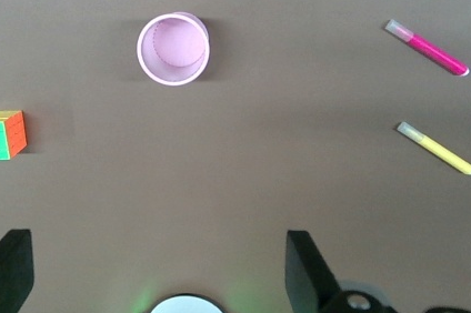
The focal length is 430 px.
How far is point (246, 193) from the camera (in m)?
0.678
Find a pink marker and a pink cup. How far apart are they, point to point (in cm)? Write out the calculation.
Pink marker: at (426, 48), depth ≈ 59.2 cm
Pink cup: at (172, 48), depth ≈ 62.6 cm
Gap in the image plane ≈ 35.1 cm
Depth gap = 62.6 − 59.2 = 3.4 cm
Distance = √(gap in the image plane² + depth gap²) = √(35.1² + 3.4²) = 35.3 cm
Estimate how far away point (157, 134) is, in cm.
66.6
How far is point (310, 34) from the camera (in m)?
0.609
